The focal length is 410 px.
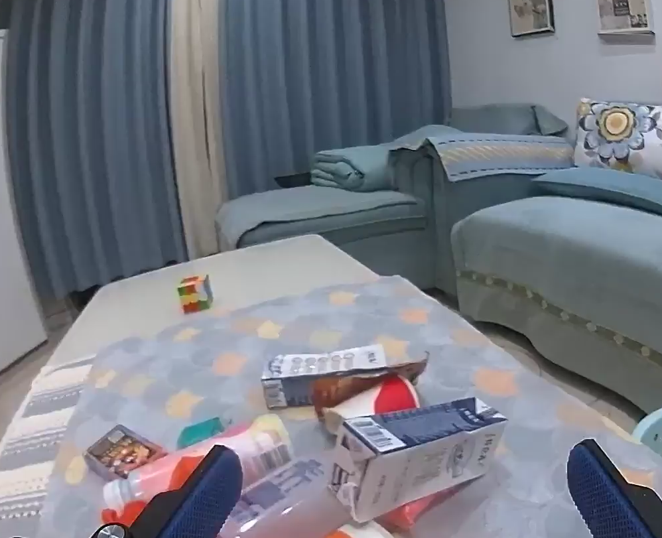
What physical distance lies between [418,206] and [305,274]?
2.506ft

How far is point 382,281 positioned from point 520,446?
0.47 m

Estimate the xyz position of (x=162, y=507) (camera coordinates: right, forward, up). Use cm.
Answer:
(-4.1, 7.6, -5.1)

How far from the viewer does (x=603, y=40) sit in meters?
1.38

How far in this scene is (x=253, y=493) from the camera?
23.9cm

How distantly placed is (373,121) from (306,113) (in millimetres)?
435

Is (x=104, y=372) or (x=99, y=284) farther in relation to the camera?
(x=99, y=284)

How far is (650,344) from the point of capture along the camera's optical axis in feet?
2.24

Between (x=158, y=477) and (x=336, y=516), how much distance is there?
0.486ft

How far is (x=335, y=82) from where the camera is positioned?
2.29 meters

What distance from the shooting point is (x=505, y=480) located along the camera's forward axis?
0.860ft

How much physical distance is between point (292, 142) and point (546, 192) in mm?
1482

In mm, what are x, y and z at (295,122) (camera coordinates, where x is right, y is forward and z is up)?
(-230, 2293, 859)

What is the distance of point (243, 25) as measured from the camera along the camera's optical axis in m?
2.04

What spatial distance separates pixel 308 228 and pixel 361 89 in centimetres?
140.2

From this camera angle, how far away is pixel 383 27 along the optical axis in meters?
2.28

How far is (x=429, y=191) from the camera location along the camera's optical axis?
148.1 centimetres

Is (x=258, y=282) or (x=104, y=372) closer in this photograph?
(x=104, y=372)

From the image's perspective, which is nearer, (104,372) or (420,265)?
(104,372)

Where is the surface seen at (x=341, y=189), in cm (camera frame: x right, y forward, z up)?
(4.1, 177.6, 34.9)

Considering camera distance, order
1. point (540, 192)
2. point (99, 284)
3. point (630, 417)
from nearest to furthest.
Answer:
1. point (630, 417)
2. point (540, 192)
3. point (99, 284)

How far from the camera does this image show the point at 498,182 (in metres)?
1.32

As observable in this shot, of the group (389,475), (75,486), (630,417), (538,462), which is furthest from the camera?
(630,417)
